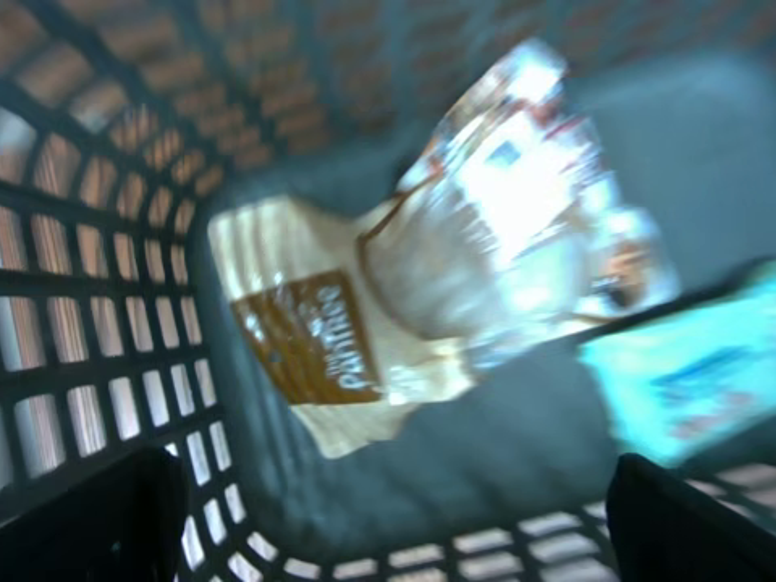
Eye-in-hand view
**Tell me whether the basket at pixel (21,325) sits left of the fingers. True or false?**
true

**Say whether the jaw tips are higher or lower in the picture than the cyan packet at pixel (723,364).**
lower

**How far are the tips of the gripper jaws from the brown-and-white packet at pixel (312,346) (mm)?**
roughly 215 millimeters

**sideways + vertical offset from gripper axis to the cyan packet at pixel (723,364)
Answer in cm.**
18 centimeters right; 8 centimeters down

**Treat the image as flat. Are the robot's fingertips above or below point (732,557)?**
above

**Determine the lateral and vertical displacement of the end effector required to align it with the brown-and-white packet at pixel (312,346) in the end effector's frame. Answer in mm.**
47 millimeters left; 91 millimeters down

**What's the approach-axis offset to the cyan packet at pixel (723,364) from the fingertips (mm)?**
roughly 161 millimeters

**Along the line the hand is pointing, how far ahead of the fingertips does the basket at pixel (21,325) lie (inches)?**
roughly 3 inches

